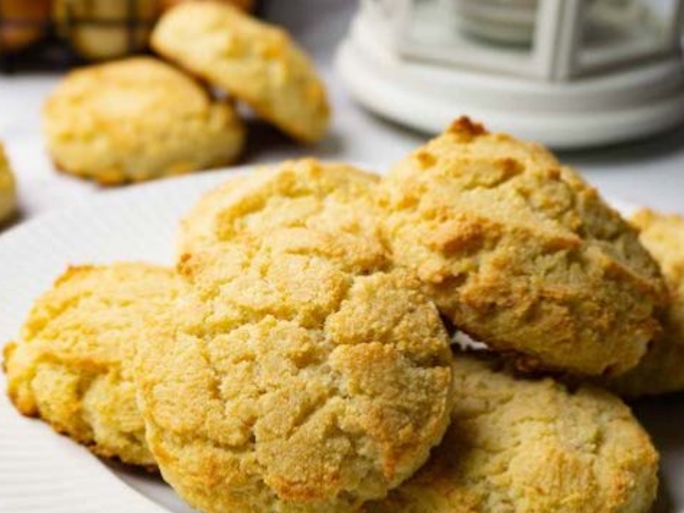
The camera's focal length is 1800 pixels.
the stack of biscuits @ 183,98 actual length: 9.7 cm
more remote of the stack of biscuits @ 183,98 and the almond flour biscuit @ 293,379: the stack of biscuits
